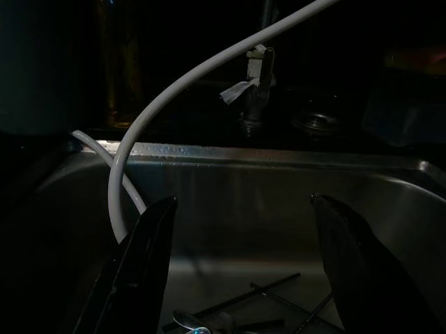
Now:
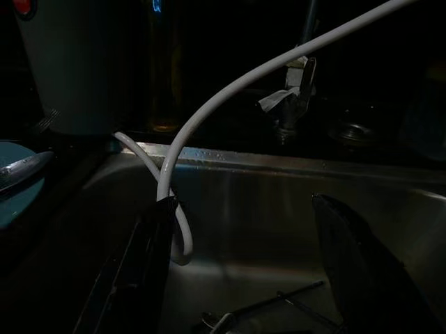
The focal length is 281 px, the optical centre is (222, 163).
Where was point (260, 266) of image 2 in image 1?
[233, 260]
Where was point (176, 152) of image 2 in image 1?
[129, 146]
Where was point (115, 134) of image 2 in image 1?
[73, 133]
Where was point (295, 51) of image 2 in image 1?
[249, 40]
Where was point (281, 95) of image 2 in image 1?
[243, 87]
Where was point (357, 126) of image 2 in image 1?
[320, 115]
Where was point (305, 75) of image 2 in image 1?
[264, 65]
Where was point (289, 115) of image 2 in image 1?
[253, 106]
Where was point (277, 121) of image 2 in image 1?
[241, 113]
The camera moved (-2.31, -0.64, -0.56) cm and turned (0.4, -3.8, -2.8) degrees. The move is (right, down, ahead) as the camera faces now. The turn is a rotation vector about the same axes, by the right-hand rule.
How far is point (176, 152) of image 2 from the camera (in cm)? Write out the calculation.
Match in image 1: (129, 146)
Lens distortion: small
With the camera's turn undone = (129, 146) rotated by (-0.4, 3.8, 2.8) degrees = (150, 144)
Disparity in x = 150 - 176 = -26 px
Pixels from centre = 150 - 222 = -72 px
Depth = (focal length * move right - pixels from centre * move ahead) / disparity = (281 * (-2.31) - (-72) * (-0.56)) / (-26) = (-649.11 - 40.32) / (-26) = -689.43 / (-26) = 26.5 cm
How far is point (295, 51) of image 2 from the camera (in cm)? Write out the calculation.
Match in image 1: (249, 40)
Lens distortion: small
With the camera's turn undone = (249, 40) rotated by (-0.4, 3.8, 2.8) degrees = (274, 43)
Disparity in x = 274 - 295 = -21 px
Pixels from centre = 274 - 222 = 52 px
Depth = (focal length * move right - pixels from centre * move ahead) / disparity = (281 * (-2.31) - 52 * (-0.56)) / (-21) = (-649.11 - (-29.12)) / (-21) = -619.99 / (-21) = 29.5 cm
